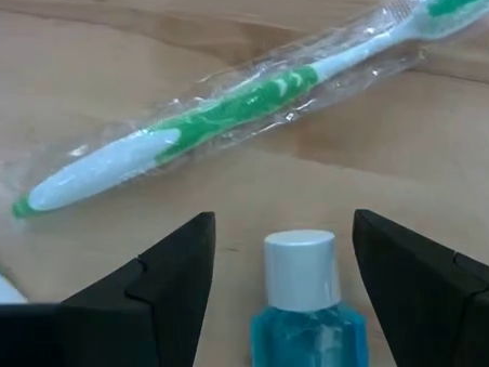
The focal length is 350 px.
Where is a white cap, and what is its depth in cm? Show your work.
Location: (304, 290)
Endpoints: (266, 273), (336, 268)
Span in pixels = sqrt((336 - 266)**2 + (273 - 268)**2) = 70 px
True span ~ 2.2 cm
Depth = focal length * true span / span in pixels = 350 * 2.2 / 70 = 11.0 cm
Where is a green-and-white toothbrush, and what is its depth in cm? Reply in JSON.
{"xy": [452, 8], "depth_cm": 10.3}
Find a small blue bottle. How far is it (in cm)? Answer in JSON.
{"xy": [308, 329], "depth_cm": 10.3}
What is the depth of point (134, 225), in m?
0.131
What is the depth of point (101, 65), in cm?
13.4
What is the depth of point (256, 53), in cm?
12.6
